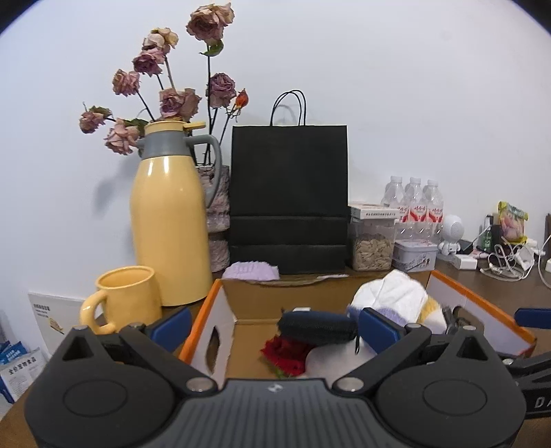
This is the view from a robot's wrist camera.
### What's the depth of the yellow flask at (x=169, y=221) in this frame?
roughly 38.0 centimetres

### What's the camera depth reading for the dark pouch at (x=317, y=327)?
roughly 20.5 centimetres

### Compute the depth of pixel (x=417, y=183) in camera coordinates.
roughly 61.0 centimetres

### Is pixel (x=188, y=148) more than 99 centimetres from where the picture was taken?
no

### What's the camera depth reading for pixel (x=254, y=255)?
roughly 56.5 centimetres

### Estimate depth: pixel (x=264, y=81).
roughly 56.8 centimetres

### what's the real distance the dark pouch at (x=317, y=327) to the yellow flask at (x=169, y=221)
roughly 29.0 centimetres

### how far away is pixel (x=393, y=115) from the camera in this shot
roughly 59.1 centimetres

